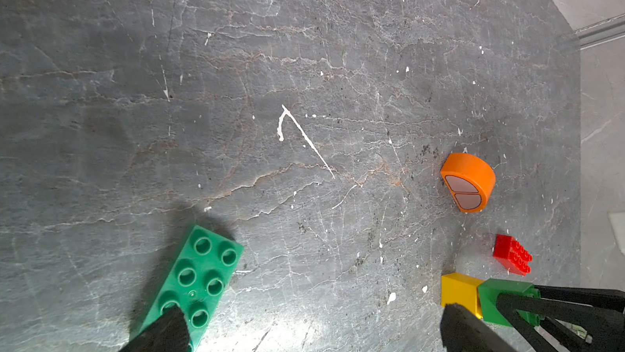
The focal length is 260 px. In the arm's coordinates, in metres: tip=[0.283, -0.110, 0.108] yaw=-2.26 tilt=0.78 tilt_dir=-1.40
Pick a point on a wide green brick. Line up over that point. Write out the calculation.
Wide green brick: at (194, 280)
Going straight down, the gripper lands at: (237, 268)
Offset right in the picture ≈ -0.030 m
Offset up in the picture ≈ 0.004 m
Picture right, in the arm's axes = (cos(yaw), sin(yaw)) = (cos(-2.26), sin(-2.26)) = (-0.636, -0.772)
Picture up, in the arm's axes = (-sin(yaw), cos(yaw)) = (0.772, -0.636)
Move = offset right · picture right + offset up · picture up = -0.030 · (-0.636, -0.772) + 0.004 · (0.772, -0.636) = (0.022, 0.021) m
New position = tip + move = (0.283, -0.110) + (0.022, 0.021) = (0.305, -0.089) m
Length of the move = √(0.022² + 0.021²) = 0.030 m
Lined up before moving (within 0.02 m)? 0.030 ≥ 0.02, so no
